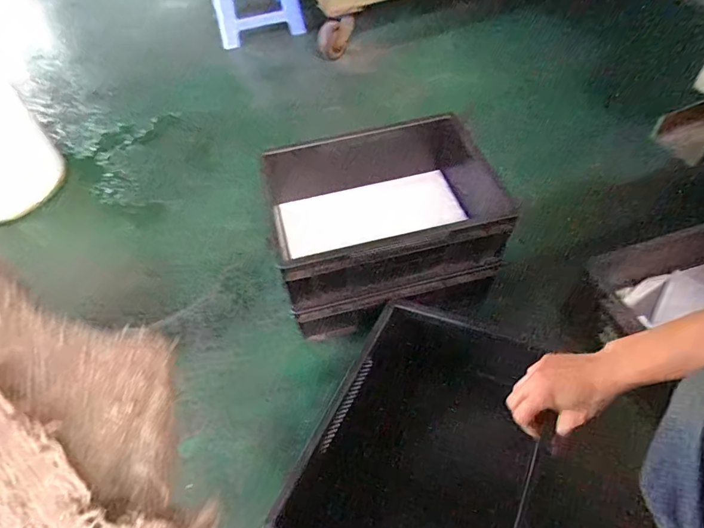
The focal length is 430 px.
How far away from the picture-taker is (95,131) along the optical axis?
1.12m

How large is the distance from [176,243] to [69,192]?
0.32 m

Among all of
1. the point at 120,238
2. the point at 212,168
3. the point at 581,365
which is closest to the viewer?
the point at 581,365

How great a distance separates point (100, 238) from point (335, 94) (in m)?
0.85

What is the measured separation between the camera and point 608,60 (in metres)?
0.49

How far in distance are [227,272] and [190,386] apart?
226mm

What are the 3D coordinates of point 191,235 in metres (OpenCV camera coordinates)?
(-0.341, -0.060, 0.921)

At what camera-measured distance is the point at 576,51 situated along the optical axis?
0.48 m

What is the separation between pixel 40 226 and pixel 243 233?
1.559 ft

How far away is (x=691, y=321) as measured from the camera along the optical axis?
0.40m

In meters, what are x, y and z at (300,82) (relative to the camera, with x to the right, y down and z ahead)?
(-0.173, -0.605, 1.445)

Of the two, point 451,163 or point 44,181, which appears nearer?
point 451,163

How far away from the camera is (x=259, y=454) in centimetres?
62.9

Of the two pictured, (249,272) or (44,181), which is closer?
(249,272)

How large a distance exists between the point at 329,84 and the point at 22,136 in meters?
0.84

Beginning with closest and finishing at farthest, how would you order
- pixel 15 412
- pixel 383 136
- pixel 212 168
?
pixel 15 412, pixel 383 136, pixel 212 168

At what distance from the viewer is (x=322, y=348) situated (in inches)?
29.23

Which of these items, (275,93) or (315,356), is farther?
(275,93)

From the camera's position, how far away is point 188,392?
693 millimetres

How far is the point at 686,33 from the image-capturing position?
0.53 m

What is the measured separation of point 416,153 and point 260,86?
92.8cm

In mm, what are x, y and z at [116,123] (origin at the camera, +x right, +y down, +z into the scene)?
(-616, -368, 1134)

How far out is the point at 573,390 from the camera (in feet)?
1.44
